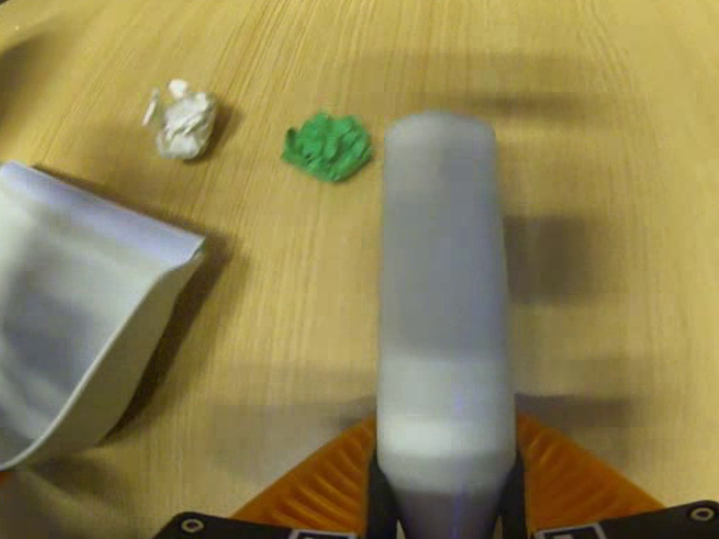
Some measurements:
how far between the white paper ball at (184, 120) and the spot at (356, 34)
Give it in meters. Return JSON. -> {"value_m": 0.128}
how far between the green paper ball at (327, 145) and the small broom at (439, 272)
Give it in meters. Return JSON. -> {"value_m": 0.114}
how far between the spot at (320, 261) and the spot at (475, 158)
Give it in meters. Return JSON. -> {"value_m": 0.097}
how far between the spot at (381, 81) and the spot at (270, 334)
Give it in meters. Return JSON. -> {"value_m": 0.167}
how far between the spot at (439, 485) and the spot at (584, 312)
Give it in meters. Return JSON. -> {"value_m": 0.115}
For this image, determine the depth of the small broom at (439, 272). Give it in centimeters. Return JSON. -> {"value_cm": 12.0}
